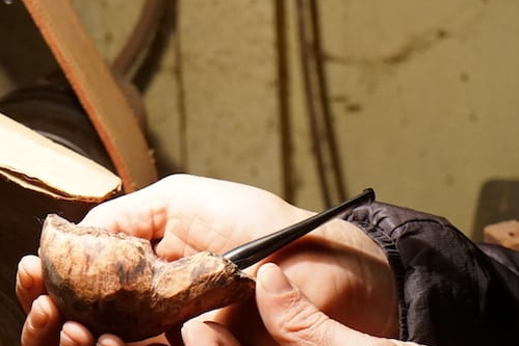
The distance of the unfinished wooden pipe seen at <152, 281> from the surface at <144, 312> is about 15 mm.
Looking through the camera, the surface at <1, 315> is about 875 mm away.
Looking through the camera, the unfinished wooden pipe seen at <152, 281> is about 747 mm away.
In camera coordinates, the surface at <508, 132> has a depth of 1280 mm.
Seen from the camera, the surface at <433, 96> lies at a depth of 1280 mm.
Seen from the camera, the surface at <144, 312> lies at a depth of 747 mm.
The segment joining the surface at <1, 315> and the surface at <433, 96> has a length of 515 mm.
